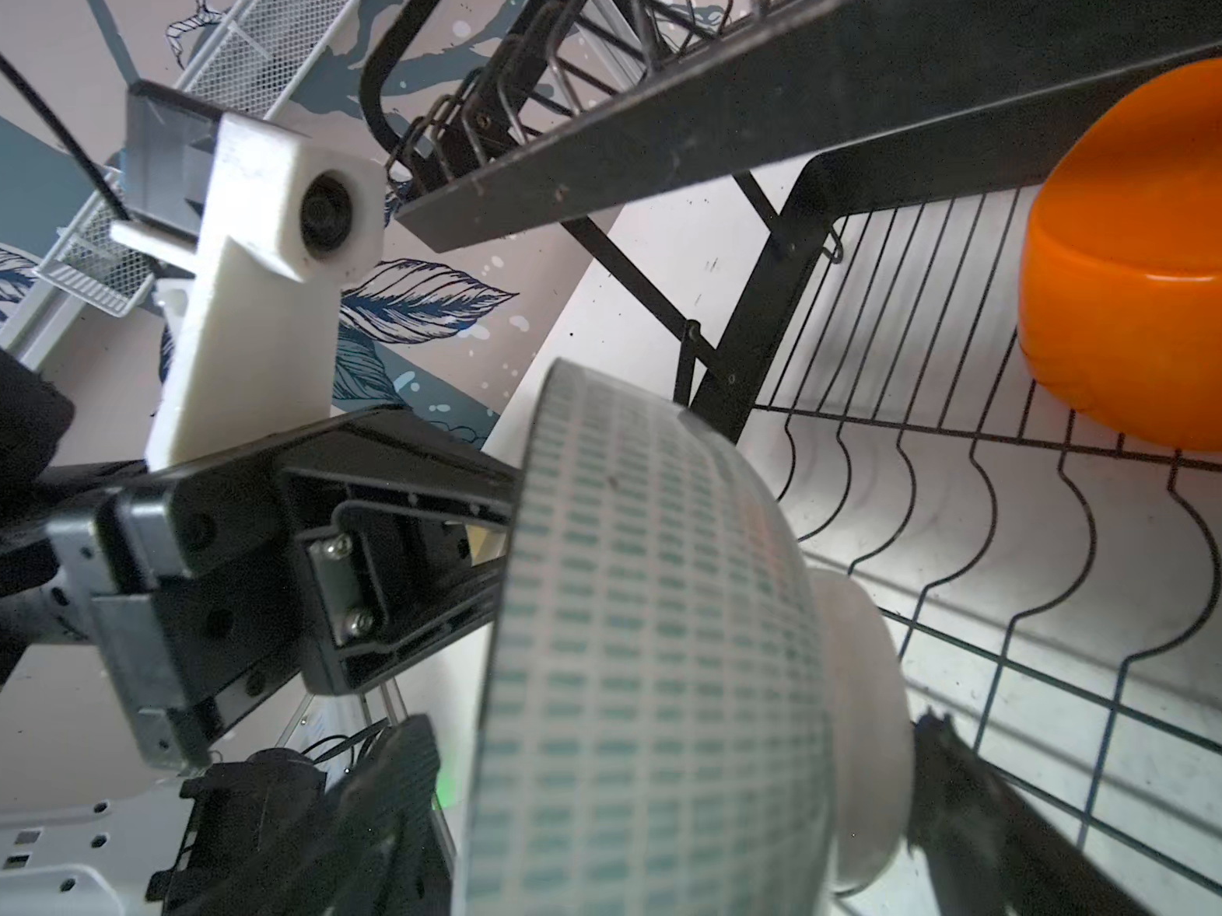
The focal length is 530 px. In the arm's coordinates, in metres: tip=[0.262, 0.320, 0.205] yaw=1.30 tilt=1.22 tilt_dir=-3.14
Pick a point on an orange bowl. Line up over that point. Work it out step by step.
Orange bowl: pixel (1220, 260)
Spot straight below the gripper: (929, 809)
Offset right in the picture ≈ 0.139 m
Offset up in the picture ≈ 0.112 m
Picture right, in the arm's axes = (cos(yaw), sin(yaw)) = (cos(1.30), sin(1.30)) = (0.267, 0.964)
Picture up, in the arm's axes = (-sin(yaw), cos(yaw)) = (-0.964, 0.267)
Move = offset right * picture right + offset up * picture up = 0.139 * (0.267, 0.964) + 0.112 * (-0.964, 0.267) = (-0.071, 0.164) m
Target = tip + move = (0.262, 0.320) + (-0.071, 0.164) = (0.191, 0.484) m
Length of the move = sqrt((-0.071)^2 + 0.164^2) = 0.179 m
Lined up to begin with (within 0.02 m)? 0.179 >= 0.02, so no
